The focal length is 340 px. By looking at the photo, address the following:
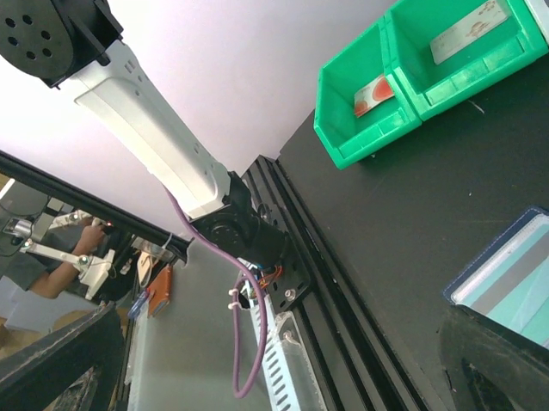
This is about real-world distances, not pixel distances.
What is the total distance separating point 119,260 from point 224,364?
0.985 m

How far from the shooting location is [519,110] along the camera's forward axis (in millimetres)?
321

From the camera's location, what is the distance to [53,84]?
0.288 metres

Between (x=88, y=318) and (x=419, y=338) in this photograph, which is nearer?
(x=88, y=318)

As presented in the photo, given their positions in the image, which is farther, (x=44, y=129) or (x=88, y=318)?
(x=44, y=129)

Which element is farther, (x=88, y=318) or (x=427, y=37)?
(x=427, y=37)

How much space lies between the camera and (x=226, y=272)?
60.7cm

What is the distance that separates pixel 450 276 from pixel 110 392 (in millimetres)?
287

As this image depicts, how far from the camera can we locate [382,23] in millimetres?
445

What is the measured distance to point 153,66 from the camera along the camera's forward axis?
62.5cm

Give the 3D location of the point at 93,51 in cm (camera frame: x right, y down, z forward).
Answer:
(-15.0, -12.8, 27.4)

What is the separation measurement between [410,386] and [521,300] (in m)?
0.111

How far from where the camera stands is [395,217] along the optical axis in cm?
37.6

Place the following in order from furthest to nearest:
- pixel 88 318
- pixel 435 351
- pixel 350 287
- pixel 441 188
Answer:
pixel 350 287 > pixel 441 188 > pixel 435 351 > pixel 88 318

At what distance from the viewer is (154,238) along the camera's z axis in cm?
77.1

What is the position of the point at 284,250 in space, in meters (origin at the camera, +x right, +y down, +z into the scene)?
(0.014, 0.064, 0.476)

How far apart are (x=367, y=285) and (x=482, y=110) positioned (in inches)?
8.71

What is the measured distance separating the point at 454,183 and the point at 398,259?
9.4cm

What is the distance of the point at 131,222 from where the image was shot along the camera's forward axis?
0.738 metres

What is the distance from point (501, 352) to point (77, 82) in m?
0.343

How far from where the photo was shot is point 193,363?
1.803ft

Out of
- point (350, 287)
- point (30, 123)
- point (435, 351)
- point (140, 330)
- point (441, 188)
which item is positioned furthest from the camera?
point (140, 330)

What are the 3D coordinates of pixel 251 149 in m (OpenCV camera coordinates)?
(-0.051, -0.125, 0.751)
